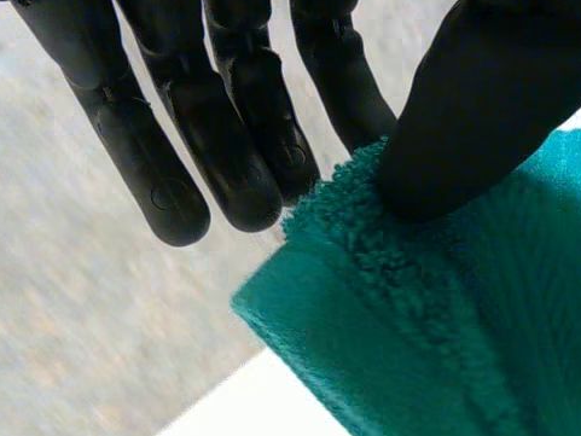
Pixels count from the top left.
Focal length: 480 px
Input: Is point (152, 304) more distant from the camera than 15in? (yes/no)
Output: yes
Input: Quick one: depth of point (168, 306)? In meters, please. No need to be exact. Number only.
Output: 0.60
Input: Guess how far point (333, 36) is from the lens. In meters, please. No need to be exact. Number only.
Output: 0.14
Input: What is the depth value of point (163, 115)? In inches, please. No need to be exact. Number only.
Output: 24
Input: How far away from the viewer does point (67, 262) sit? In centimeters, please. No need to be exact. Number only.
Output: 57
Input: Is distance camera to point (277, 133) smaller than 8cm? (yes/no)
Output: no
